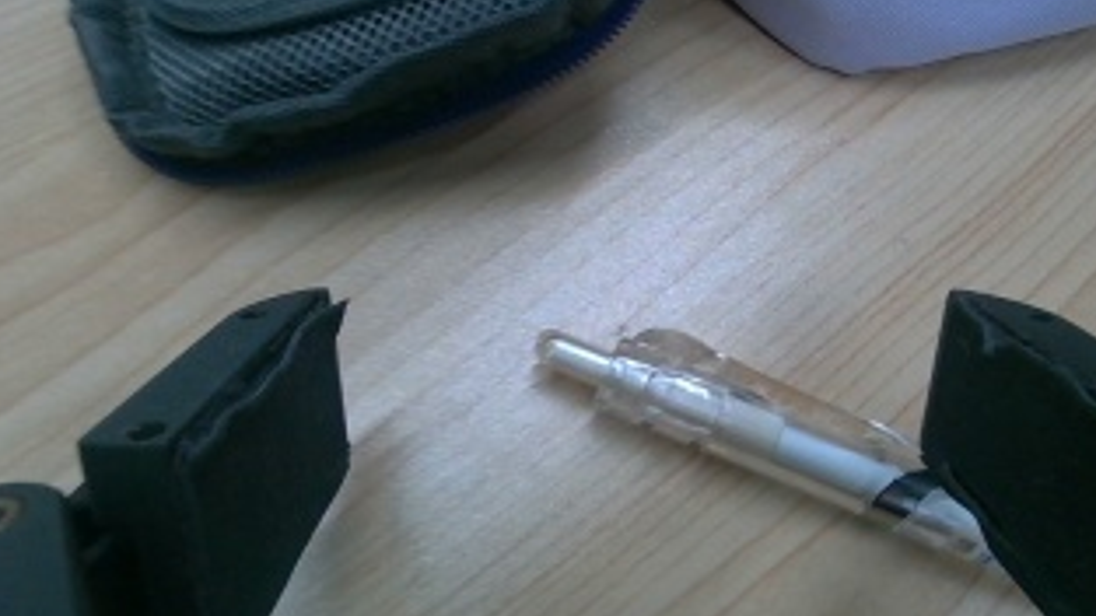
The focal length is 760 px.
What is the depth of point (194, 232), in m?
0.127
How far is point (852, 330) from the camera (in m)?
0.131
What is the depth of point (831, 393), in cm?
12.6
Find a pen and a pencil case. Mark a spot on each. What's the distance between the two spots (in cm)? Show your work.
Pen: at (674, 386), depth ≈ 11.7 cm
Pencil case: at (292, 40), depth ≈ 12.0 cm
Offset across the image ≈ 8.1 cm
Depth offset = 12.0 - 11.7 = 0.3 cm
Total distance = sqrt(offset across the image^2 + depth offset^2) = sqrt(8.1^2 + 0.3^2) = 8.1 cm
